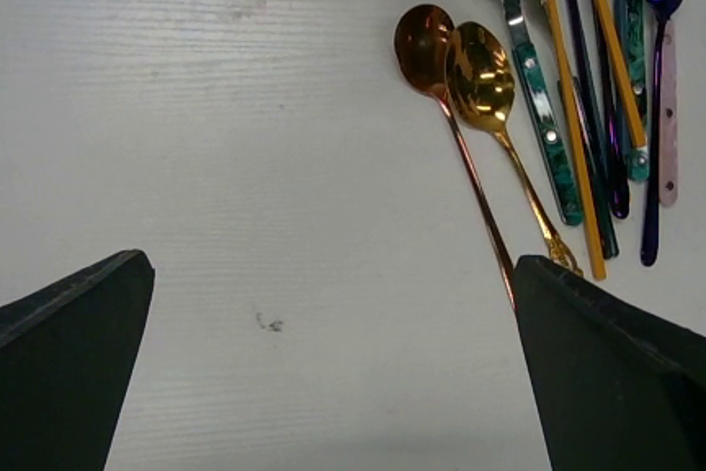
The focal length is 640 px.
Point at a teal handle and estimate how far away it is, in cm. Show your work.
Pixel: (533, 84)
Edge pixels: (520, 42), (577, 225)
Apparent span = √((577 − 520)² + (225 − 42)²) = 192 px
Actual span ≈ 11.6 cm
Distance = focal length × actual span / apparent span = 640 × 11.6 / 192 = 38.7 cm
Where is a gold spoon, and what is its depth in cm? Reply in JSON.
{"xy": [479, 76], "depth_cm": 35.6}
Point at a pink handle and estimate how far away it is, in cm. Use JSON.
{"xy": [667, 108], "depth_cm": 39.8}
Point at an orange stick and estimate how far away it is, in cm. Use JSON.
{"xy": [620, 72], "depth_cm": 38.4}
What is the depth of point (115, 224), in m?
0.368
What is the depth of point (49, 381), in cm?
10.2
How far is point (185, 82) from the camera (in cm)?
37.2
